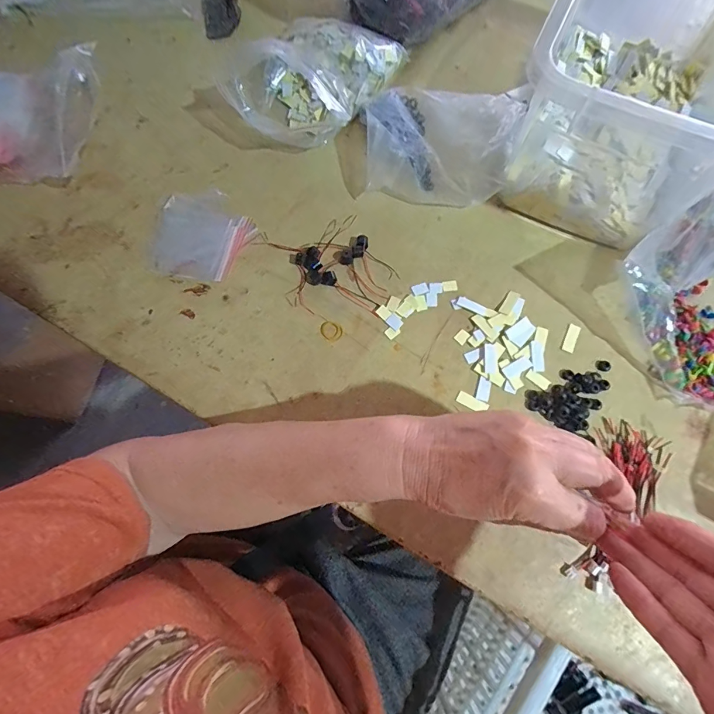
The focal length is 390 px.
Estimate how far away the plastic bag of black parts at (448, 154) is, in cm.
39.6
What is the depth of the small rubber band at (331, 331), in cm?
36.9
